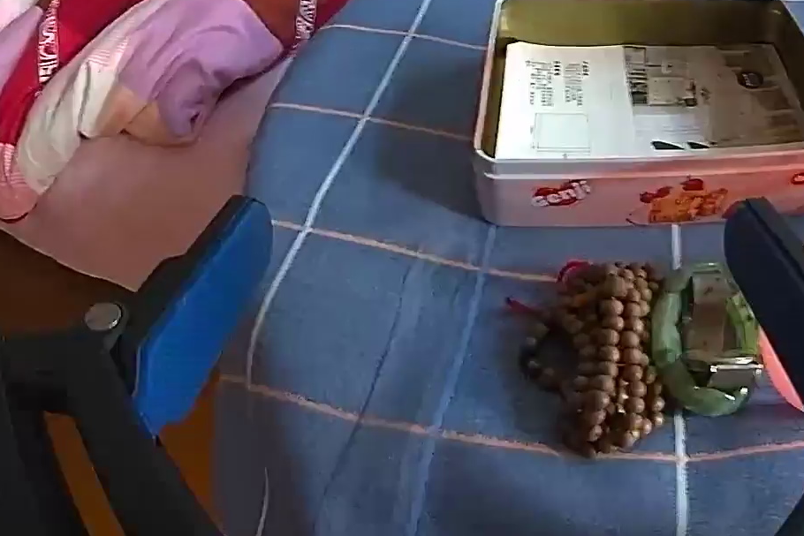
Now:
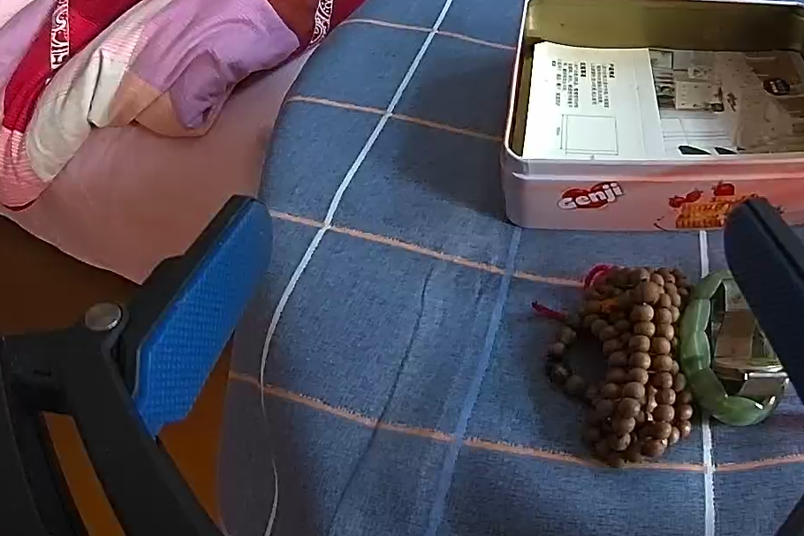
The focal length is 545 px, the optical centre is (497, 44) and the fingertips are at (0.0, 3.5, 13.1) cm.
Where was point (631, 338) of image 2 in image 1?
[600, 332]
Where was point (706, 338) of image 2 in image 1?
[676, 331]
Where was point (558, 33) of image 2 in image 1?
[531, 33]
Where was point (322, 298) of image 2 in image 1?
[304, 299]
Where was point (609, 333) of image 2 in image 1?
[579, 327]
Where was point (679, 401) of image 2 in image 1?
[650, 393]
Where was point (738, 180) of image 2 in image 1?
[707, 175]
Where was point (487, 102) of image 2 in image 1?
[461, 103]
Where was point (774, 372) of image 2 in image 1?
[743, 364]
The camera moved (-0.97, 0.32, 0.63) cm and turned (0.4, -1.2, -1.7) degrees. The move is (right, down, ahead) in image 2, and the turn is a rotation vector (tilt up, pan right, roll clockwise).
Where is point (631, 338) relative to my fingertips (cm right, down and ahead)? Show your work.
Same point in image 1: (600, 332)
Lens distortion: too large to triangulate
Depth ≈ 17.3 cm
Right of the camera ≈ 4.9 cm
Down from the camera ≈ 10.7 cm
From the fingertips = (right, down, depth) − fingertips = (4.9, 10.7, 17.3) − (0.0, 3.5, 13.1) = (4.9, 7.2, 4.2) cm
If I closed now, would that point be between the fingertips? no
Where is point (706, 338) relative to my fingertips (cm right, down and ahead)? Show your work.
Same point in image 1: (676, 331)
Lens distortion: too large to triangulate
Depth ≈ 17.7 cm
Right of the camera ≈ 8.1 cm
Down from the camera ≈ 11.3 cm
From the fingertips = (right, down, depth) − fingertips = (8.1, 11.3, 17.7) − (0.0, 3.5, 13.1) = (8.1, 7.8, 4.6) cm
If I closed now, would that point be between the fingertips? no
